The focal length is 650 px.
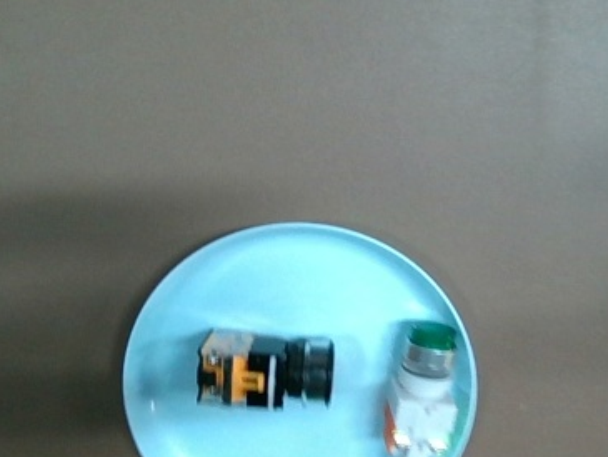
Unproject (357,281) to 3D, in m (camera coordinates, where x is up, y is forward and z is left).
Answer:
(-0.028, 0.336, -0.028)

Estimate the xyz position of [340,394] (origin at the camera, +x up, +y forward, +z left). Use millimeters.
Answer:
(-92, 350, -20)

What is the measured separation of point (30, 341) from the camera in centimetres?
35.3

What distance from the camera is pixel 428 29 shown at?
314mm

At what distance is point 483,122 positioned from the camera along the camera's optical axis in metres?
0.321

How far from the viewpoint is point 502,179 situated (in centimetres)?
32.5

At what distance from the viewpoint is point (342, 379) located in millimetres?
348

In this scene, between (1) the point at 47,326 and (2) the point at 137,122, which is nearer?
(2) the point at 137,122

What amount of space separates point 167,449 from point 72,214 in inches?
5.35

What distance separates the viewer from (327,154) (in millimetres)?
327

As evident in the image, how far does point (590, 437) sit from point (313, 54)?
0.259 m

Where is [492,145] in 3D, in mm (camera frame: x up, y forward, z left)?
(41, 322, -95)

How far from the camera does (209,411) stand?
0.354 metres

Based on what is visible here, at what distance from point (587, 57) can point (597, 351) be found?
0.154 m

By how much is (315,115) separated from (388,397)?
6.02 inches

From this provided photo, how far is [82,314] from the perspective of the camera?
1.144 ft

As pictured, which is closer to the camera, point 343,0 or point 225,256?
point 343,0

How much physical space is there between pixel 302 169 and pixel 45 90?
0.418 ft

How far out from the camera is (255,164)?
0.330 meters

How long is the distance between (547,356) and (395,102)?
0.159 meters

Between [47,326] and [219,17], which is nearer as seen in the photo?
[219,17]
